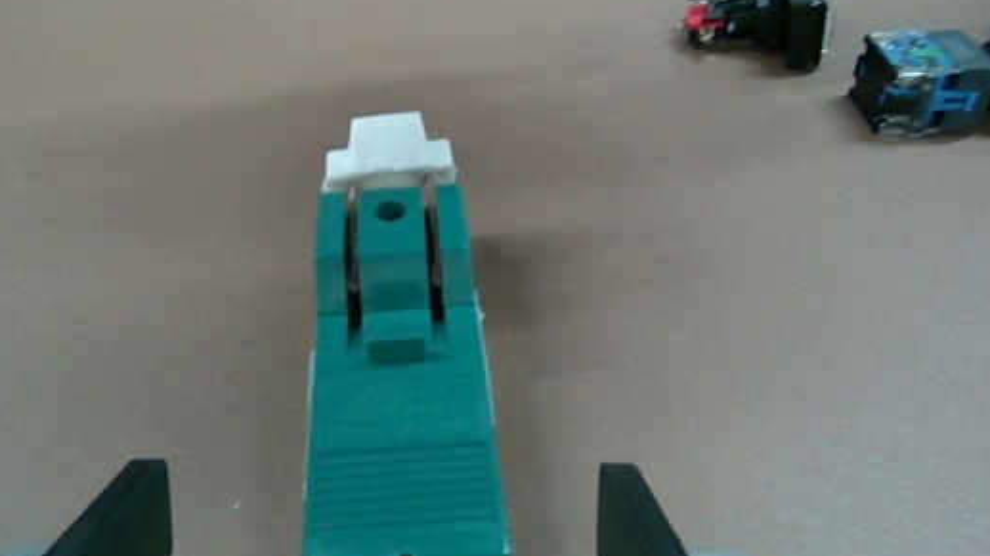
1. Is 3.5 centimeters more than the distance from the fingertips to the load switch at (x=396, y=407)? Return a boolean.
True
